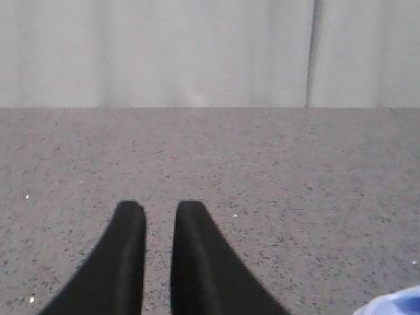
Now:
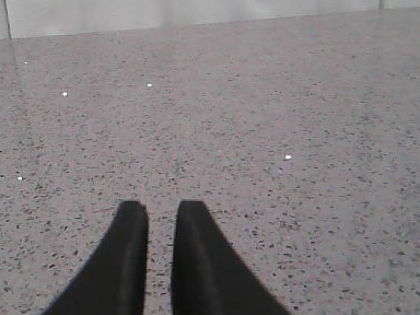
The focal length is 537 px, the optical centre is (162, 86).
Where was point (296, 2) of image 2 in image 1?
[231, 94]
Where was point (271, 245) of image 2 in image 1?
out of view
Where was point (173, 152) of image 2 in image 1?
hidden
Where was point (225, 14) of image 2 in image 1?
[163, 99]
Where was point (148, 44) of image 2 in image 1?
[84, 127]
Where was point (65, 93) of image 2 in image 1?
out of view
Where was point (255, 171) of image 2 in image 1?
hidden
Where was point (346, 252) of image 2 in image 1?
out of view
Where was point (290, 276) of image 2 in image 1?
out of view
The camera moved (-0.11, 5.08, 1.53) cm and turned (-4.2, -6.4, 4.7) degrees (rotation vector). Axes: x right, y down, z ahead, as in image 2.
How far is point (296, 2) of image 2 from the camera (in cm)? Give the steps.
Same point in image 1: (231, 94)
Lens distortion: small
With the camera's turn undone = (231, 94) rotated by (4.2, 6.4, -4.7) degrees = (292, 46)
Parallax in y = 46 - 2 = 44 px
Pixels from centre = 46 - 86 = -40 px
Depth = (focal length * move down - pixels from centre * move ahead) / parallax = (537 * 5.08 - (-40) * 1.53) / 44 = (2727.96 - (-61.2)) / 44 = 2789.16 / 44 = 63.4 cm
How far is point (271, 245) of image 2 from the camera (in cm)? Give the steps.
Same point in image 1: out of view, so can't triangulate
Estimated depth ~ 25.7 cm
